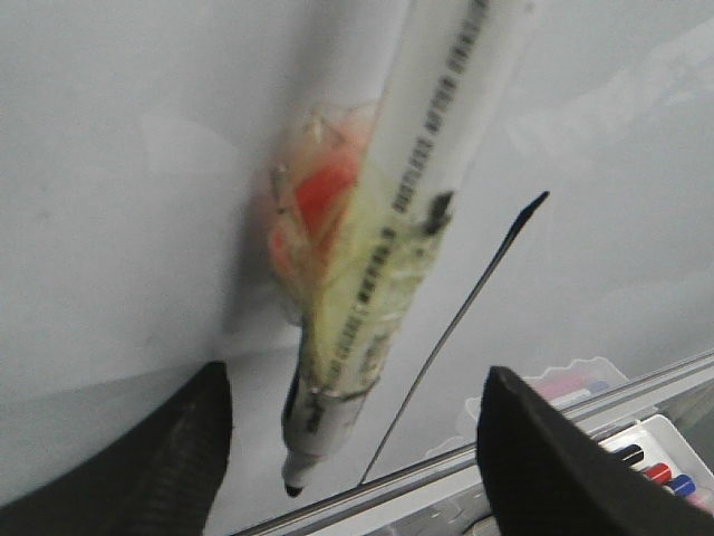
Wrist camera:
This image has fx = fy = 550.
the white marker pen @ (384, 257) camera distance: 8.7 cm
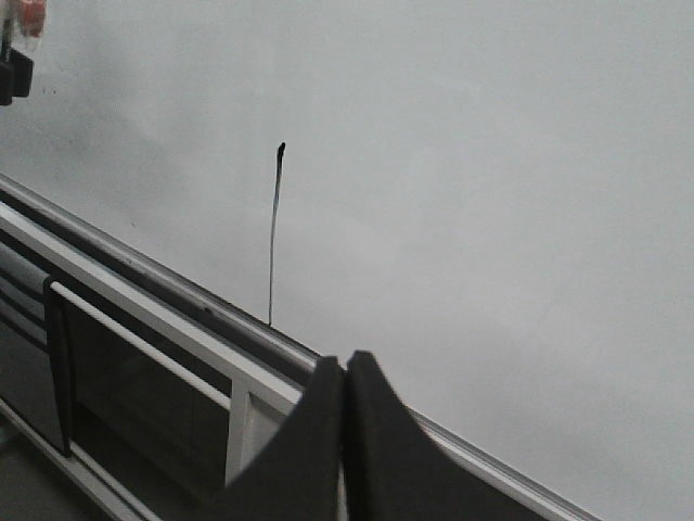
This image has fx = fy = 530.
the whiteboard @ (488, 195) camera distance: 29.3 cm
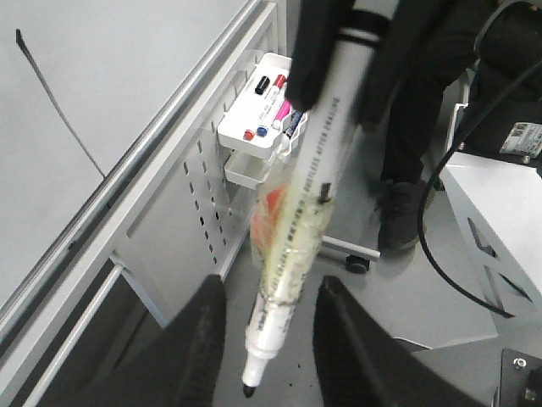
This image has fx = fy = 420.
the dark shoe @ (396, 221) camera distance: 119.6 cm
